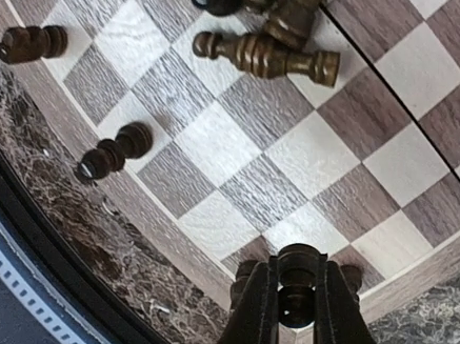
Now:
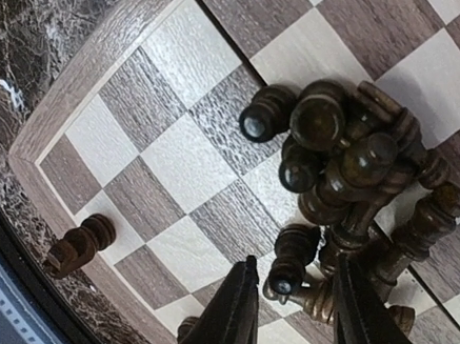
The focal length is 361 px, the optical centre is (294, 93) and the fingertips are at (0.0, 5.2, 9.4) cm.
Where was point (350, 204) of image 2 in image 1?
out of view
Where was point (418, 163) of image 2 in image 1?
out of view
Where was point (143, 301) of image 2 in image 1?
[87, 118]
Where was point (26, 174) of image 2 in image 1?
out of view
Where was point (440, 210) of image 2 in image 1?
out of view
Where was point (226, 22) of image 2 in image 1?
out of view
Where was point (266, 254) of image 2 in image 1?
[198, 19]
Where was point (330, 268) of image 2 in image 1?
[248, 0]
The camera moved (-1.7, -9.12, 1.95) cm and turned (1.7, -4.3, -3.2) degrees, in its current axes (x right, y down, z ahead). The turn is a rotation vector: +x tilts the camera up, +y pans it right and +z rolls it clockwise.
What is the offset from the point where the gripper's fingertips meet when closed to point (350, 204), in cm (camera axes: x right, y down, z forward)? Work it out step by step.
Match in image 1: out of view, so can't triangulate
Depth ≈ 10.6 cm
Right of the camera ≈ 1.7 cm
Down from the camera ≈ 3.4 cm
Offset = (right, down, depth) - fingertips = (1.7, 3.4, 10.6) - (0.0, 5.2, 9.4) = (1.7, -1.8, 1.2) cm
Between the fingers? no
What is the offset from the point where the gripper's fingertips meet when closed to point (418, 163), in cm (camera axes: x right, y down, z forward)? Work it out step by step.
Match in image 1: out of view, so can't triangulate
Depth ≈ 10.6 cm
Right of the camera ≈ 3.8 cm
Down from the camera ≈ 2.2 cm
Offset = (right, down, depth) - fingertips = (3.8, 2.2, 10.6) - (0.0, 5.2, 9.4) = (3.8, -3.0, 1.2) cm
Between the fingers? no
